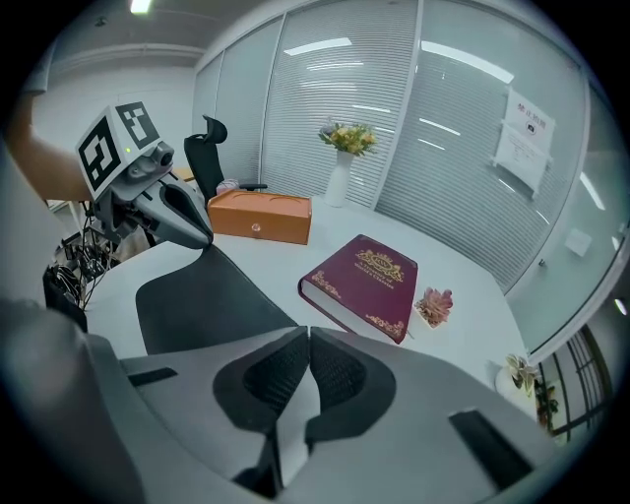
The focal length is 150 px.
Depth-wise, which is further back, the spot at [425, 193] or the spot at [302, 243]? That would be the spot at [425, 193].
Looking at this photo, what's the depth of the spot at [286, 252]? Depth: 32.1 centimetres.
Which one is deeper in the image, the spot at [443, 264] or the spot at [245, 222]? The spot at [443, 264] is further.
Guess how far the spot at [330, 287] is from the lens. Roughly 20.0 centimetres from the viewpoint.
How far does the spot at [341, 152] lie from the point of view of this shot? Estimated at 51.8 centimetres.
